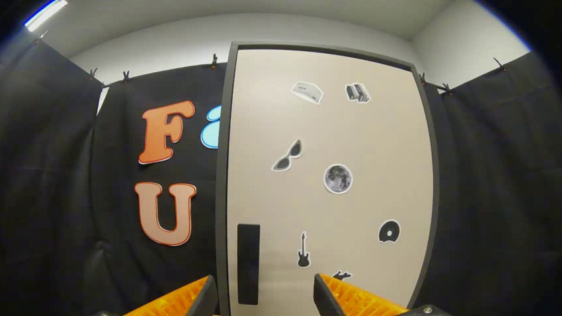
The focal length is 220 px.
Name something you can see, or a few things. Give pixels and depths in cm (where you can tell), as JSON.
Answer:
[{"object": "white box", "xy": [307, 91], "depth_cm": 34.3}, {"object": "round grey moon", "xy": [338, 179], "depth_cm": 31.0}, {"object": "small black guitar", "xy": [302, 253], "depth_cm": 28.5}, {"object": "seventh dark sticker", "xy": [341, 274]}, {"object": "black disc", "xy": [389, 231], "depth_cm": 29.3}]

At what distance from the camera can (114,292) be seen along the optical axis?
55.6 centimetres

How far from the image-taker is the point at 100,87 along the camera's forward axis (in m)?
0.87

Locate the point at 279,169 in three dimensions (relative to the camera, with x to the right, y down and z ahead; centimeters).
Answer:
(-0.3, 1.9, 31.2)

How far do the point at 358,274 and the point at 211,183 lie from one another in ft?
2.11

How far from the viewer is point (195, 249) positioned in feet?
2.29

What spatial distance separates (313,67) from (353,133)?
0.510 feet

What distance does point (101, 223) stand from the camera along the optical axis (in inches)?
26.57

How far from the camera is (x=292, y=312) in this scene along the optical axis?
26.6 centimetres

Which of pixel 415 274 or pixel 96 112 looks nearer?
pixel 415 274

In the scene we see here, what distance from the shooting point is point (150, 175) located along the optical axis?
775mm

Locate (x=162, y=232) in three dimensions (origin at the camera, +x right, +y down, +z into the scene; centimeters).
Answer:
(-46.9, 32.4, 70.4)

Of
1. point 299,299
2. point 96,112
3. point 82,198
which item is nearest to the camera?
point 299,299

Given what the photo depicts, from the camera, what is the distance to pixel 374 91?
350mm

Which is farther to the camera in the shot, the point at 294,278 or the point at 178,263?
the point at 178,263

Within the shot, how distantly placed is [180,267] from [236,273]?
1.881 ft

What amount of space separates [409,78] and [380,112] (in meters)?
0.15

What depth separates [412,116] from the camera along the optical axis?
0.34m
